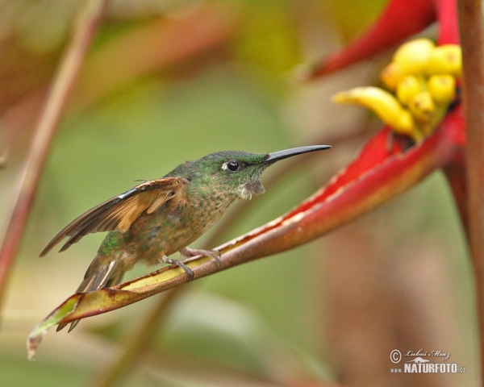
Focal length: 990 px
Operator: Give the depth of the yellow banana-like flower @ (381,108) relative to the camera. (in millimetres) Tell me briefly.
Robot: 317 millimeters or so.
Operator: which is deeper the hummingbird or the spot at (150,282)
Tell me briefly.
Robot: The hummingbird, I'd say.
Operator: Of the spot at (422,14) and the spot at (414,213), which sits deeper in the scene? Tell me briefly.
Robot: Looks like the spot at (414,213).
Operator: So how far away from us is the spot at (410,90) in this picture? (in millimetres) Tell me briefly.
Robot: Its depth is about 320 millimeters.
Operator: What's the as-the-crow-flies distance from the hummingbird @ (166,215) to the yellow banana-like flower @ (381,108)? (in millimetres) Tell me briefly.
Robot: Close to 80 millimeters.
